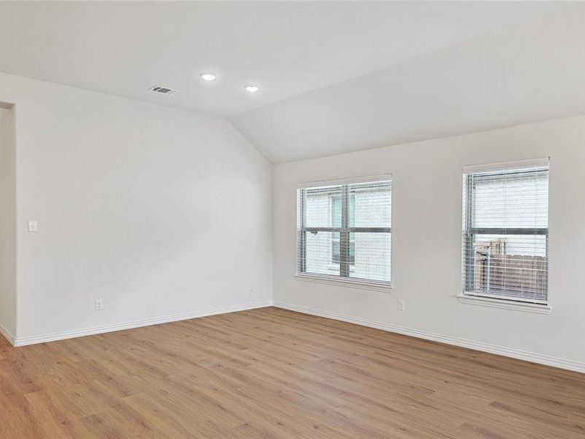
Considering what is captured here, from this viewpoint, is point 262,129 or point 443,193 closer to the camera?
point 443,193

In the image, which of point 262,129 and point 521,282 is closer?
point 521,282

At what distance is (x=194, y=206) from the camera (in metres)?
5.89

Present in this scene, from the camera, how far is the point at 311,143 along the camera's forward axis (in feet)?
19.3

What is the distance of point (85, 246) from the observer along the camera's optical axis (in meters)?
4.90

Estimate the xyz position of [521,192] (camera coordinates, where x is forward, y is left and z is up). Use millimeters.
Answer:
(4236, -2214, 258)

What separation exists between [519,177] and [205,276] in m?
4.01

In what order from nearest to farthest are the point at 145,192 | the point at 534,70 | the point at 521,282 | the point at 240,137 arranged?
the point at 534,70 → the point at 521,282 → the point at 145,192 → the point at 240,137

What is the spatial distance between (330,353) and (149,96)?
357cm

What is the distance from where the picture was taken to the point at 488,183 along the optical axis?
4.49 meters

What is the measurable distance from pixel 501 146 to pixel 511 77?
83 cm

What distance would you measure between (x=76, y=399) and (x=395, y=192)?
12.7 ft

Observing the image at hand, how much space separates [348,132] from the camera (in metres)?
5.35

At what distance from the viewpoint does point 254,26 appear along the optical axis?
10.7 feet

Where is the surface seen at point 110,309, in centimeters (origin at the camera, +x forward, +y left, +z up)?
(509, 215, -105)

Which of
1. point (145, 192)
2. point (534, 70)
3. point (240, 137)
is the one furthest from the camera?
point (240, 137)

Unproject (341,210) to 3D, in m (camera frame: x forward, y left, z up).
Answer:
(6.00, -0.67, 0.13)

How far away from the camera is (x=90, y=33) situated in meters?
3.39

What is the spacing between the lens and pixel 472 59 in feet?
12.0

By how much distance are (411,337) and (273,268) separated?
2.54 m

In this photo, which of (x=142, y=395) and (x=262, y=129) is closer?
(x=142, y=395)

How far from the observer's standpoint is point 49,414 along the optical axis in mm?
2869

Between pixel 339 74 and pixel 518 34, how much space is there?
1604 millimetres
